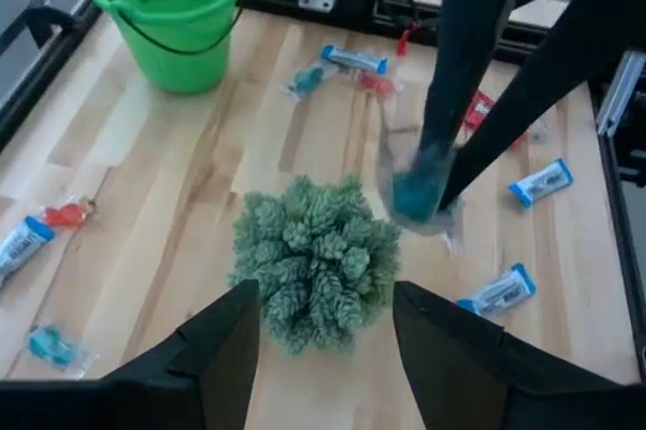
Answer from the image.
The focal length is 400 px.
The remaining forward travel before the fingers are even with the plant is 17.8 cm.
